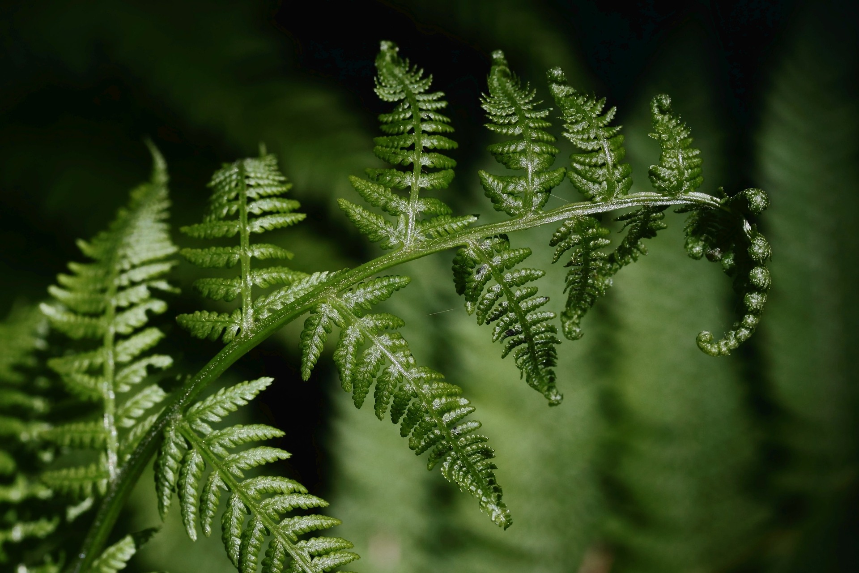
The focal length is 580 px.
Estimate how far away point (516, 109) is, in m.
0.13
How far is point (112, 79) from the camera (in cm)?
18.2
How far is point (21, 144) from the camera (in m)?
0.18
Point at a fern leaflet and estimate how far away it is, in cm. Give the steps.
Pixel: (116, 331)
Endpoints: (85, 497), (150, 143)
Size in the image = √((150 - 85)² + (497 - 143)²) = 360 px
Actual size ≈ 8.5 cm
Distance from the camera = focal length · actual size / size in the image = 580 · 8.5 / 360 = 13.7 cm
